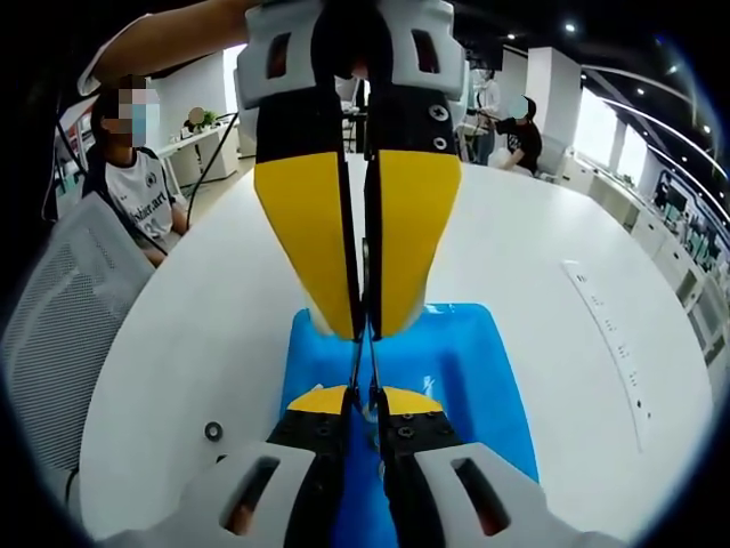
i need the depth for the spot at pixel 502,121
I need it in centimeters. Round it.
About 136 centimeters

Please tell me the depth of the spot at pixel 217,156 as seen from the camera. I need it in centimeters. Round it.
About 245 centimeters

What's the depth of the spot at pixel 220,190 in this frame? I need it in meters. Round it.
About 2.37 meters

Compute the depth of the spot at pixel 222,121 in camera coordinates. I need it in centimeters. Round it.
About 282 centimeters

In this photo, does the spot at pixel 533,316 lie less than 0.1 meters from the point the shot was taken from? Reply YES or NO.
NO

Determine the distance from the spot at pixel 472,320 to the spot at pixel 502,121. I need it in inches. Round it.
About 79 inches

